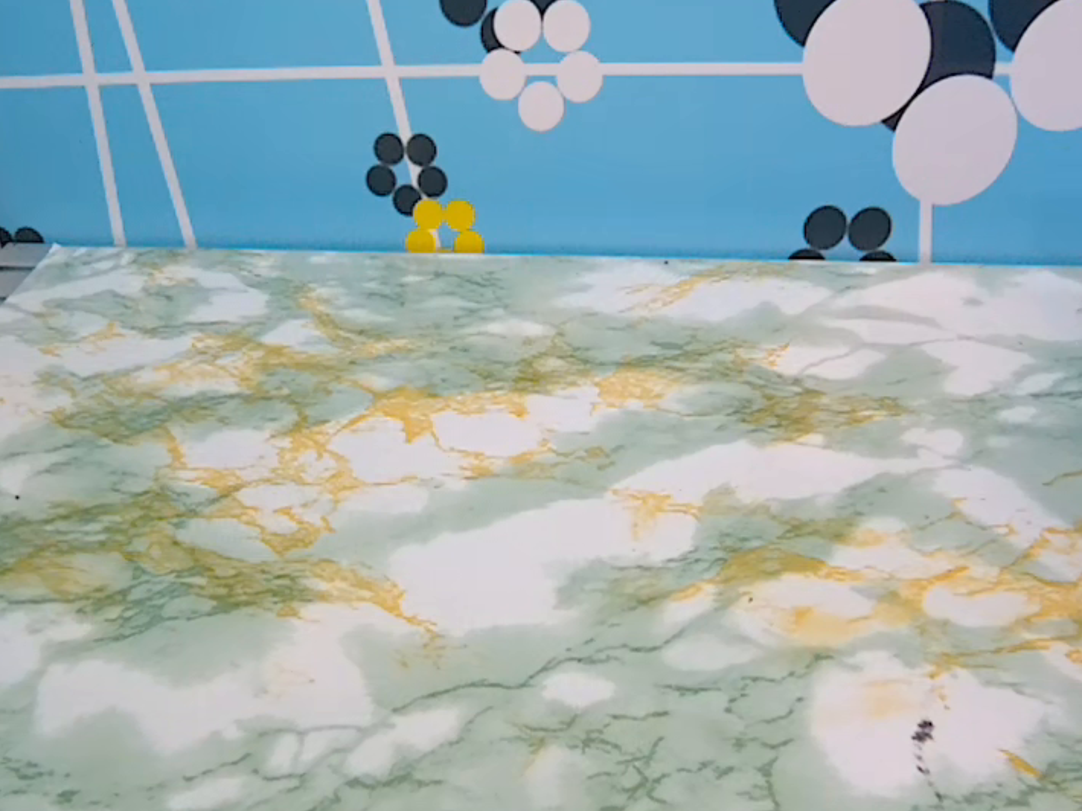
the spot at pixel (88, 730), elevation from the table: 0.0 cm
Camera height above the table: 20.0 cm
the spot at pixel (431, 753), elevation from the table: 0.0 cm
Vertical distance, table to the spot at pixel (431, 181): 1.9 cm
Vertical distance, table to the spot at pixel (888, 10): 8.6 cm
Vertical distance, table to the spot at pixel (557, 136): 3.8 cm
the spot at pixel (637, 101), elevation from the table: 5.2 cm
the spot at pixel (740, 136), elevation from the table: 3.6 cm
